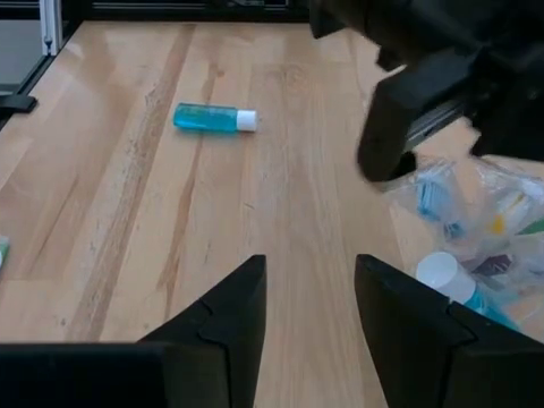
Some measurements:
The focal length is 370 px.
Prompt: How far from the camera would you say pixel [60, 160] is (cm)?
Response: I'd say 38 centimetres.

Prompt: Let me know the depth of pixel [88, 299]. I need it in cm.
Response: Pixel [88, 299] sits about 28 centimetres away.

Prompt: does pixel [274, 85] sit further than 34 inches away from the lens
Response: no

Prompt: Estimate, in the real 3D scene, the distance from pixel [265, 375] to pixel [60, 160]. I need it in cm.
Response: About 30 centimetres.

